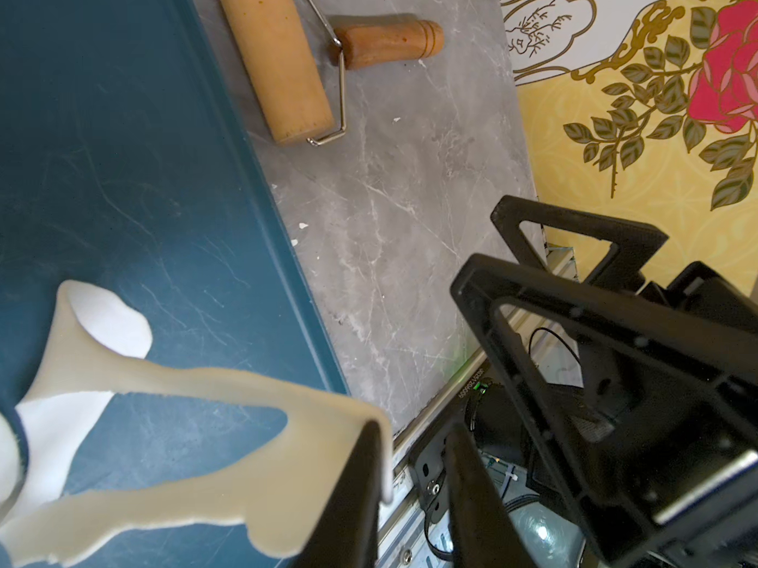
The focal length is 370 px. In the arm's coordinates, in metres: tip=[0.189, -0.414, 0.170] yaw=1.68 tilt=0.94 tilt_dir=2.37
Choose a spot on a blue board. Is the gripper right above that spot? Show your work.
Blue board: pixel (70, 162)
Spot straight below the gripper: (206, 347)
Error right in the picture ≈ -0.060 m
Error up in the picture ≈ 0.087 m
Picture right, in the arm's axes = (cos(yaw), sin(yaw)) = (cos(1.68), sin(1.68)) = (-0.109, 0.994)
Picture up, in the arm's axes = (-sin(yaw), cos(yaw)) = (-0.994, -0.109)
Move = error right × picture right + error up × picture up = -0.060 × (-0.109, 0.994) + 0.087 × (-0.994, -0.109) = (-0.080, -0.069) m
New position = tip + move = (0.189, -0.414) + (-0.080, -0.069) = (0.109, -0.483) m
Distance to move = √((-0.080)² + (-0.069)²) = 0.106 m
Lined up (within 0.02 m)? 0.106 ≥ 0.02, so no
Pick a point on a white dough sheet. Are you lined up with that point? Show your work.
White dough sheet: pixel (81, 386)
Spot straight below the gripper: (206, 347)
Error right in the picture ≈ -0.052 m
Error up in the picture ≈ -0.007 m
Picture right, in the arm's axes = (cos(yaw), sin(yaw)) = (cos(1.68), sin(1.68)) = (-0.109, 0.994)
Picture up, in the arm's axes = (-sin(yaw), cos(yaw)) = (-0.994, -0.109)
Move = error right × picture right + error up × picture up = -0.052 × (-0.109, 0.994) + (-0.007) × (-0.994, -0.109) = (0.013, -0.051) m
New position = tip + move = (0.189, -0.414) + (0.013, -0.051) = (0.202, -0.465) m
Distance to move = √(0.013² + (-0.051)²) = 0.053 m
Lined up (within 0.02 m)? 0.053 ≥ 0.02, so no
